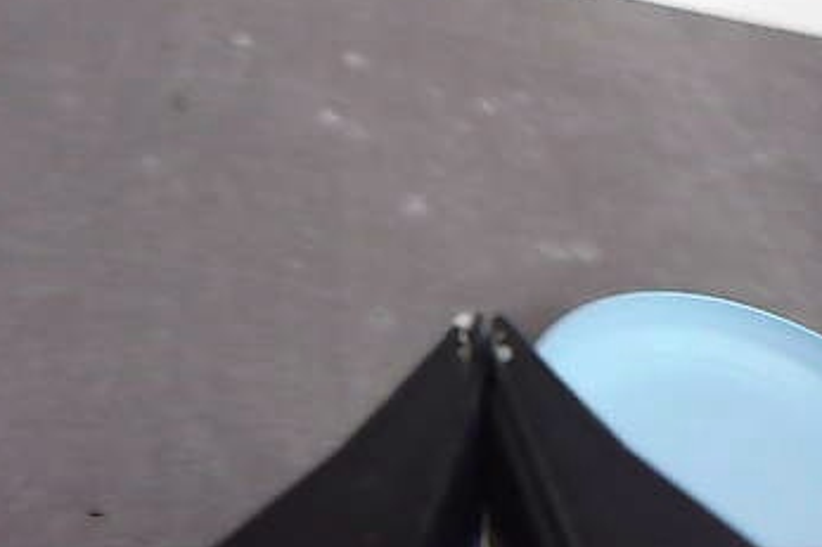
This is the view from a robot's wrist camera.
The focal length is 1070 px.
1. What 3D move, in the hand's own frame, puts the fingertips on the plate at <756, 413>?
Estimate: 11.4 cm to the right, 19.4 cm down and 26.6 cm forward.
